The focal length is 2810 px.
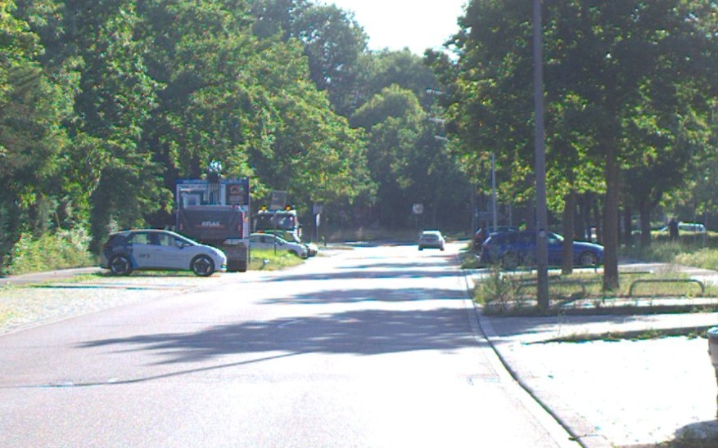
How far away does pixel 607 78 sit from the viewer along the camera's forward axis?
5831cm

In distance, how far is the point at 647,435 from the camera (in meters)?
21.2

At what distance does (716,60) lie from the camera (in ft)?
189

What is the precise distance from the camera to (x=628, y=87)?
58.5 m

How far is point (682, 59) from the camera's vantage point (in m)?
57.9

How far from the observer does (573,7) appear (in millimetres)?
57556

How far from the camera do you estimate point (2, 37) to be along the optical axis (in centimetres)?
7194
